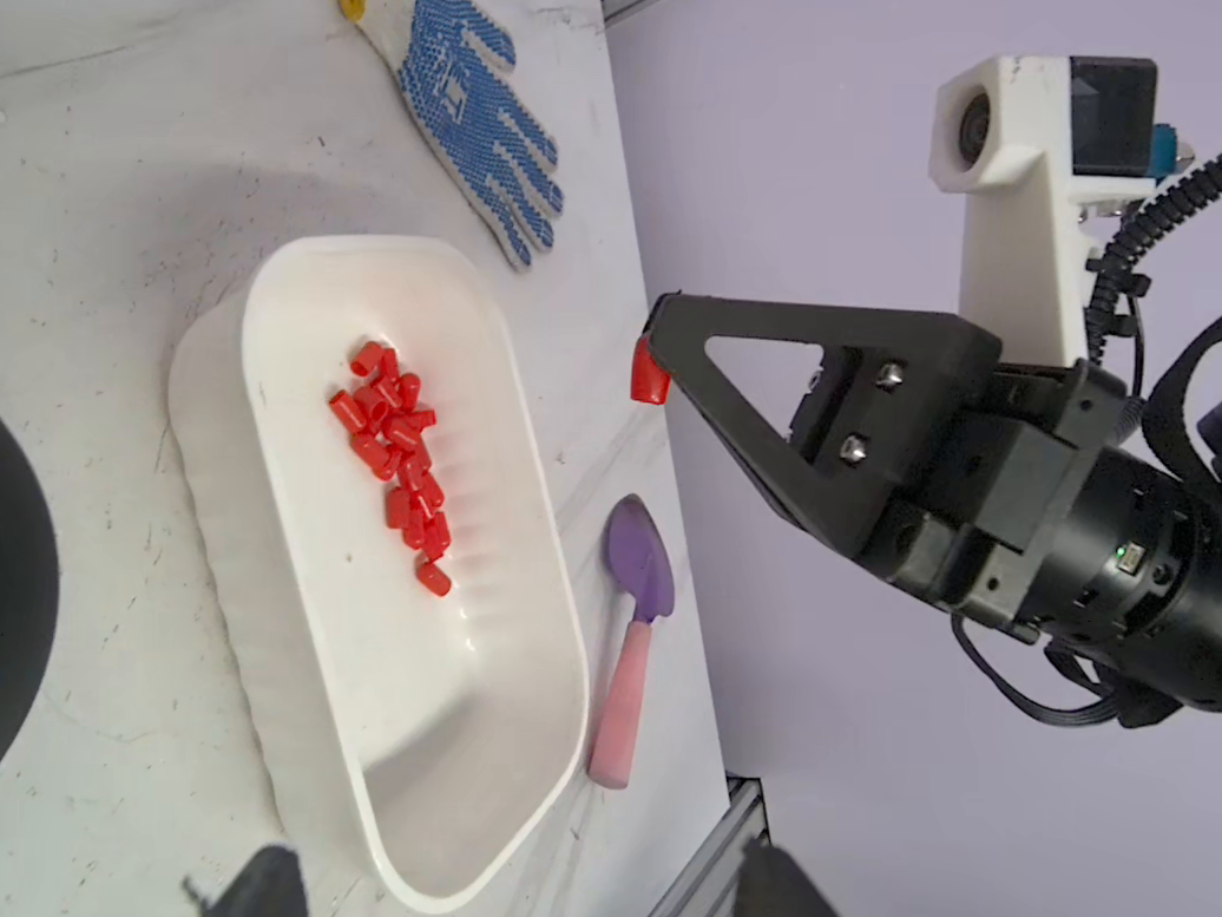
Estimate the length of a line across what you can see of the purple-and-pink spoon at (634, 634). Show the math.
True size ≈ 19.7 cm
Opposite edges: (623, 787), (644, 506)
Size in pixels = √((644 - 623)² + (787 - 506)²) = 282 px
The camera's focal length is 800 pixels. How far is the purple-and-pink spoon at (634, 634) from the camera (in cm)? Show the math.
Depth = focal length · true size / size in pixels = 800 · 19.7 / 282 = 55.9 cm
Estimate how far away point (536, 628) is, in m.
0.415
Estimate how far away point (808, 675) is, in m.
0.729
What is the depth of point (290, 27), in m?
0.397
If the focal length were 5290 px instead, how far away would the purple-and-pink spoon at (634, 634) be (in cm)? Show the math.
Depth = focal length · true size / size in pixels = 5290 · 19.7 / 282 = 369.5 cm
